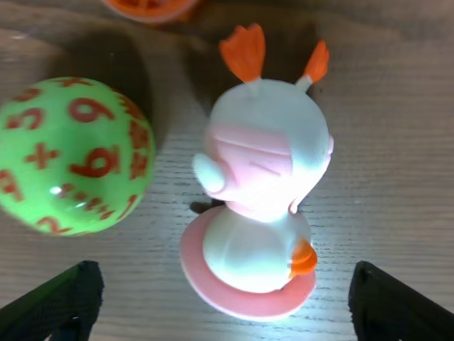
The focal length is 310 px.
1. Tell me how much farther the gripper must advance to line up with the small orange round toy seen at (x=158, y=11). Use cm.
6.9
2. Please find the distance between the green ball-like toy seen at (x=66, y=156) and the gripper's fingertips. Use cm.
6.3
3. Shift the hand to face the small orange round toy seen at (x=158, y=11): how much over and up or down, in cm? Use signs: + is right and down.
[-2.4, -7.3]
